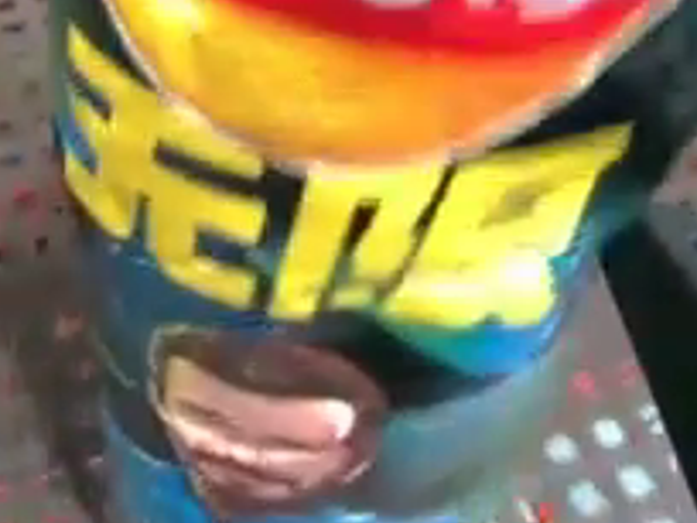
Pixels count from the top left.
**Question:** Can you tell how far the can @ (377, 206) is from the camera? Use centimeters. Answer in a sentence.
**Answer:** The depth at the can @ (377, 206) is 10.3 centimeters.

**Question:** Can you tell how far point (415, 449) is from the camera? Use centimeters. Answer in a sentence.
**Answer:** The depth at point (415, 449) is 13.6 centimeters.

**Question:** Can you tell how far point (398, 439) is from the camera? Use centimeters. Answer in a sentence.
**Answer:** The depth at point (398, 439) is 13.4 centimeters.

**Question:** Can you tell how far point (134, 254) is from the camera? Use centimeters. Answer in a sentence.
**Answer:** The depth at point (134, 254) is 11.6 centimeters.

**Question:** Can you tell how far point (572, 25) is from the camera? Use centimeters. Answer in a sentence.
**Answer:** The depth at point (572, 25) is 8.9 centimeters.

**Question:** Can you tell how far point (421, 336) is from the camera? Use centimeters. Answer in a sentence.
**Answer:** The depth at point (421, 336) is 11.9 centimeters.

**Question:** If I'm looking through this camera, how far away is point (548, 476)? Use centimeters. Answer in a sentence.
**Answer:** The depth of point (548, 476) is 24.7 centimeters.

